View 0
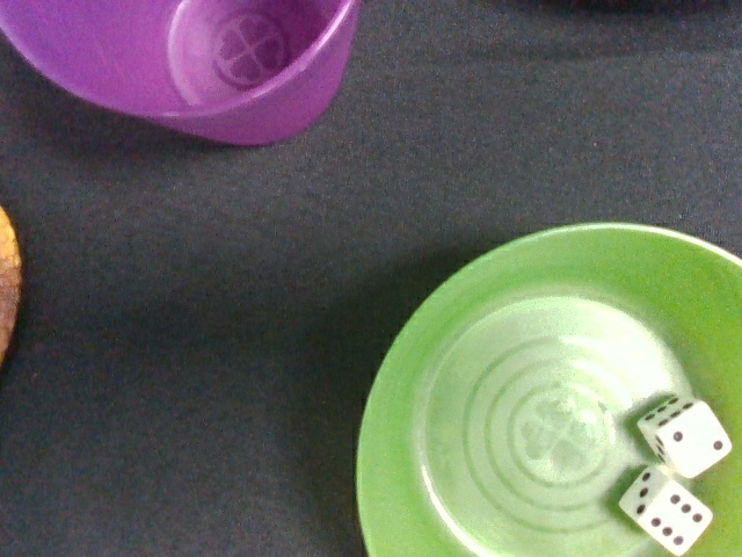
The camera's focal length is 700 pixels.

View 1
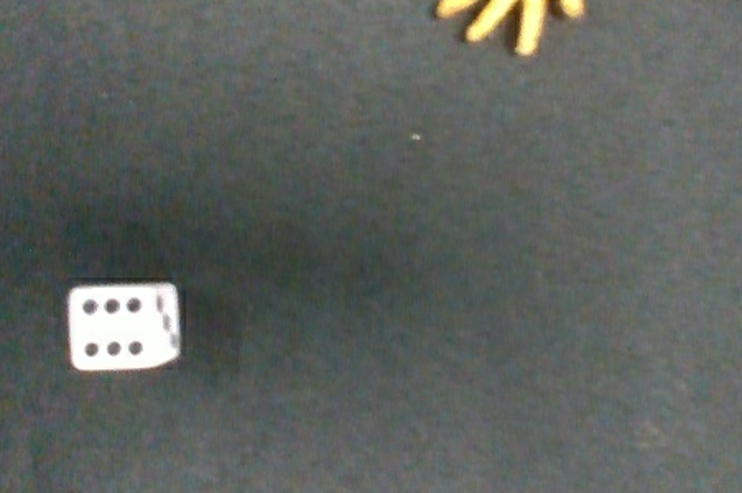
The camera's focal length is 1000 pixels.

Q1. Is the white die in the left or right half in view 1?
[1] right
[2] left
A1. 2

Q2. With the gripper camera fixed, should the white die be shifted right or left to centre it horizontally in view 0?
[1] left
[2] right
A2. 1

